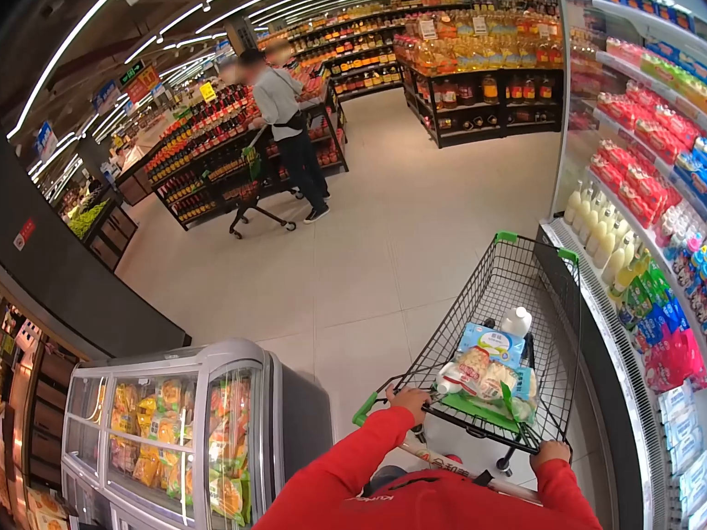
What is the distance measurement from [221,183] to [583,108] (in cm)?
420.2

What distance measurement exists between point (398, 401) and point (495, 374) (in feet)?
1.58

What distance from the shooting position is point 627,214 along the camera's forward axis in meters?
0.77

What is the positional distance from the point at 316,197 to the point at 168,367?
204.9 cm

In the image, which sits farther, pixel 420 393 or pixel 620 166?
pixel 620 166

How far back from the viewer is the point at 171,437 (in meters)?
0.91

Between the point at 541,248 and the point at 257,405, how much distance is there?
183.3cm

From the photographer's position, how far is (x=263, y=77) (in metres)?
1.53

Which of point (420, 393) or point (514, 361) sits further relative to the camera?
point (514, 361)

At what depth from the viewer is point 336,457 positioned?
0.39 m

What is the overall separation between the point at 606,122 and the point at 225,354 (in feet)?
5.80

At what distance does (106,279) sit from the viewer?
1.59m

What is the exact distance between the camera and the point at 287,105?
180.9cm

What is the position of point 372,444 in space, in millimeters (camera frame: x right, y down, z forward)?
(30, 317, 429)

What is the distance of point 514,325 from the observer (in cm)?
87.0

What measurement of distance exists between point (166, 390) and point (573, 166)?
2273 millimetres

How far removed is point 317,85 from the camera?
232.0cm

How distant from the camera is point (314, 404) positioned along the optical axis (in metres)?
1.32

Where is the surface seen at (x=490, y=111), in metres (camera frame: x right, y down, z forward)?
(1.399, -1.622, 2.387)

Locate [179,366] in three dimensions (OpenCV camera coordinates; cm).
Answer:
(-68.1, 38.4, 90.3)
